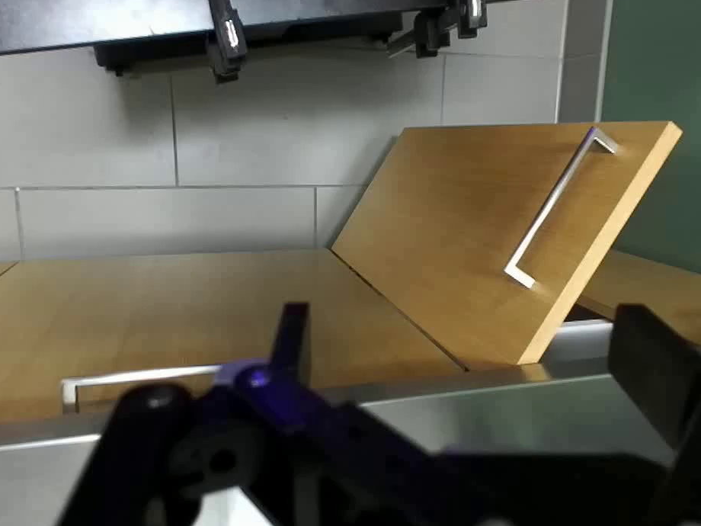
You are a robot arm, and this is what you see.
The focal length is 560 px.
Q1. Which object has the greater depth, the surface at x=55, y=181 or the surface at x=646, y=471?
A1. The surface at x=55, y=181.

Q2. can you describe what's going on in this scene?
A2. the camera looks past a dark, blurry gripper at some light wood panels with metal handles, and one of them is tilted open. behind them are pale grey tiles, with a green surface off to the right and black equipment along the top.

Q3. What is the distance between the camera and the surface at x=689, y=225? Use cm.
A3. 100.9 centimeters.

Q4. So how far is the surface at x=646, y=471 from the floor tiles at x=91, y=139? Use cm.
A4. 117.1 centimeters.

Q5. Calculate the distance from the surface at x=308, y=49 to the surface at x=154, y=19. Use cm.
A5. 76.6 centimeters.

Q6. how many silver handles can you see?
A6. two handles

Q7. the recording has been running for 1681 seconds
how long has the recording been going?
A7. it's been running for 1681 seconds.

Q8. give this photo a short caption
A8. gripper's view of wooden cabinets

